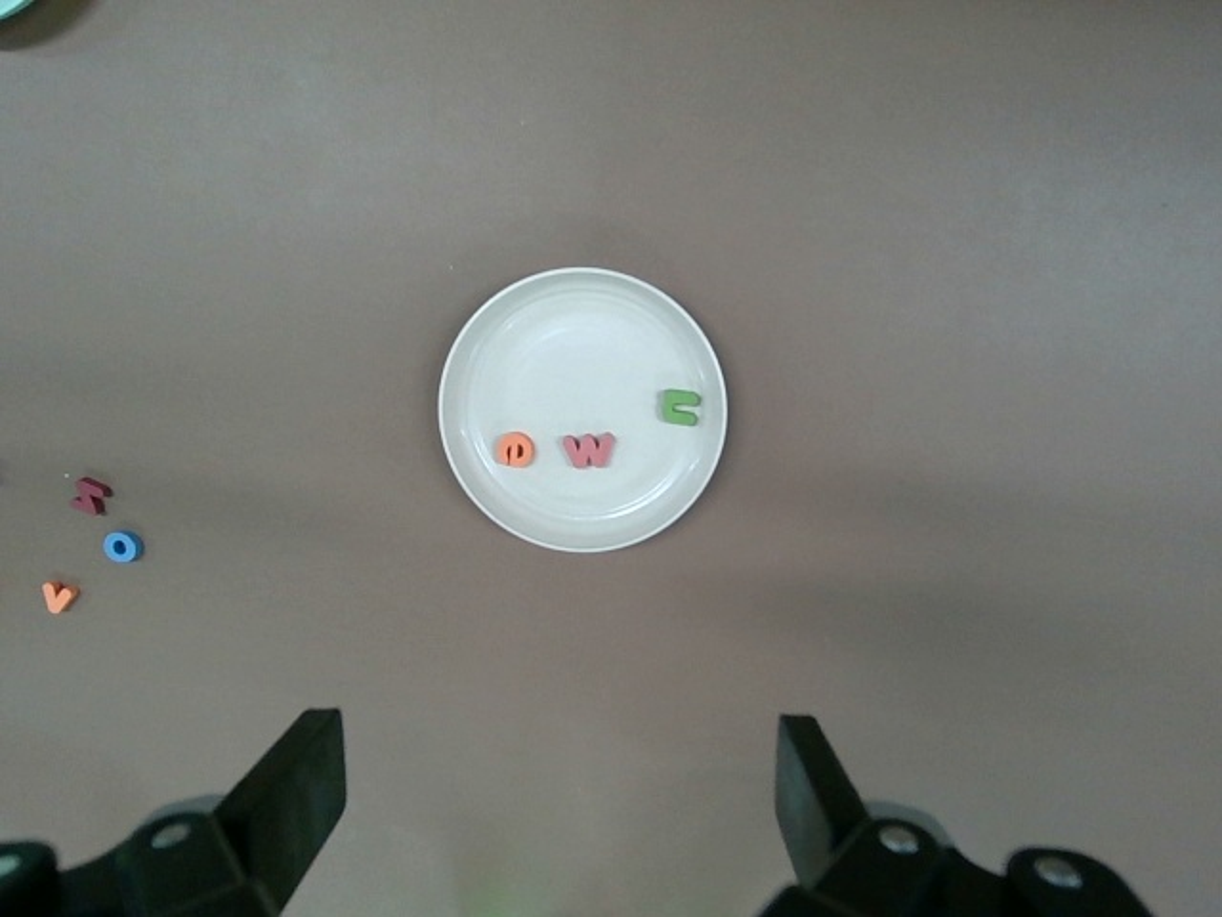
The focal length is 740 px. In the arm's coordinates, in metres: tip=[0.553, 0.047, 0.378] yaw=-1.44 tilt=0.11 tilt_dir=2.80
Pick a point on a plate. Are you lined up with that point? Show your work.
Plate: pixel (569, 358)
Spot straight below the gripper: (620, 435)
Error right in the picture ~ -0.035 m
Error up in the picture ~ 0.055 m
Picture right, in the arm's axes = (cos(yaw), sin(yaw)) = (cos(-1.44), sin(-1.44)) = (0.130, -0.991)
Picture up, in the arm's axes = (-sin(yaw), cos(yaw)) = (0.991, 0.130)
Move = error right * picture right + error up * picture up = -0.035 * (0.130, -0.991) + 0.055 * (0.991, 0.130) = (0.050, 0.042) m
Target = tip + move = (0.553, 0.047) + (0.050, 0.042) = (0.603, 0.089) m
Distance to move = sqrt(0.050**2 + 0.042**2) = 0.065 m
Lined up (within 0.02 m)? 0.065 >= 0.02, so no
